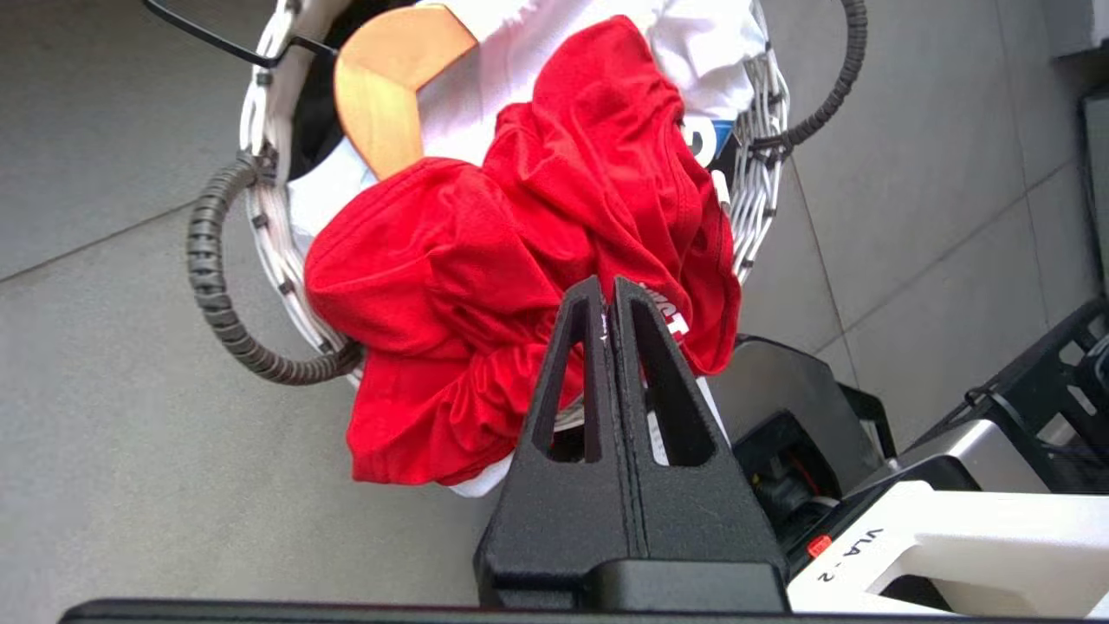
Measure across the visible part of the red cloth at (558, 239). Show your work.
True size ≈ 23.7 cm
Edges: (344, 332), (708, 176)
Size in pixels = sqrt((708 - 344)^2 + (332 - 176)^2) = 396 px
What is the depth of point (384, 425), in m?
0.318
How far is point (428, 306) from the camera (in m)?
0.310
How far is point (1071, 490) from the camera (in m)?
0.448
